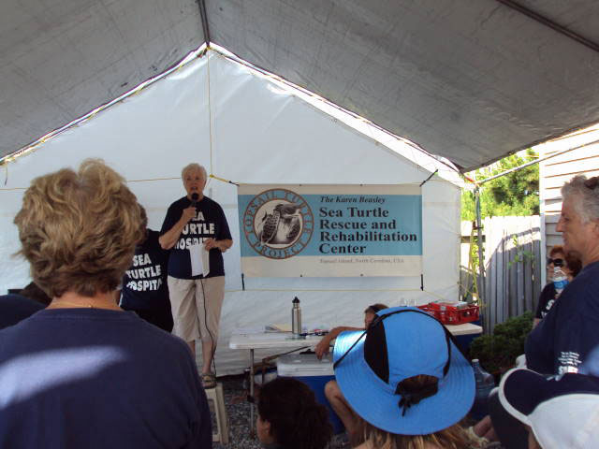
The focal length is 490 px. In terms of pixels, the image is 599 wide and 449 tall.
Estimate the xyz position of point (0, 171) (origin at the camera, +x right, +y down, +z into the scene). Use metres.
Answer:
(-2.73, -0.48, 4.48)

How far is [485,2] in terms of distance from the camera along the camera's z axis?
222 cm

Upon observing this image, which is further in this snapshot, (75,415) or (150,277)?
(150,277)

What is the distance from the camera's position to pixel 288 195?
15.5 ft

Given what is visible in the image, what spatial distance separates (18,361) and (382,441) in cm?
79

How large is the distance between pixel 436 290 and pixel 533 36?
9.54 ft

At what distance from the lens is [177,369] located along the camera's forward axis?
0.94 m

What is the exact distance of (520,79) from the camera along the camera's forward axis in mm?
2801

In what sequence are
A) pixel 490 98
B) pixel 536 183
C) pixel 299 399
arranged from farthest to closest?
pixel 536 183
pixel 490 98
pixel 299 399

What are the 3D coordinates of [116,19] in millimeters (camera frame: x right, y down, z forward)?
(-1123, -1261, 3014)

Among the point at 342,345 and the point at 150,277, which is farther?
the point at 150,277

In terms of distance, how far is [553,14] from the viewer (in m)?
2.17

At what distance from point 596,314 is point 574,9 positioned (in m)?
1.42

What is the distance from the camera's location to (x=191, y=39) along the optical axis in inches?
163

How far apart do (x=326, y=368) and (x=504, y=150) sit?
2.27 meters

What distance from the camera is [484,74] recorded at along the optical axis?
2867mm

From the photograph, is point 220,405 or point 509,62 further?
point 220,405

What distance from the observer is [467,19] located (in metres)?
2.38

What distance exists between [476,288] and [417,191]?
1.10m

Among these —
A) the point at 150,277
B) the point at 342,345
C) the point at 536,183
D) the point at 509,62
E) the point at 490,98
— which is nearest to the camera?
the point at 342,345

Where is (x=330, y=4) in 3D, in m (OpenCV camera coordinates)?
(0.17, -1.23, 2.73)

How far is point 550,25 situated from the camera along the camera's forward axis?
88.7 inches

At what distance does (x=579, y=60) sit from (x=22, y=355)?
2.70 metres
